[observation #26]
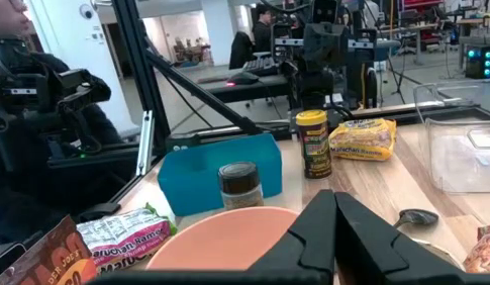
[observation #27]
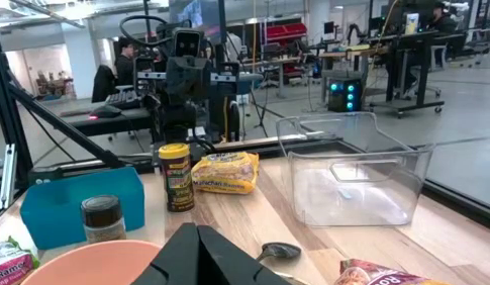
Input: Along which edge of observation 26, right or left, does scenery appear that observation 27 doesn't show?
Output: left
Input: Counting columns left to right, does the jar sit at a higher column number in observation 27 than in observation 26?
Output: no
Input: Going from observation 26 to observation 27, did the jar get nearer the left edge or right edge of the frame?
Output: left edge
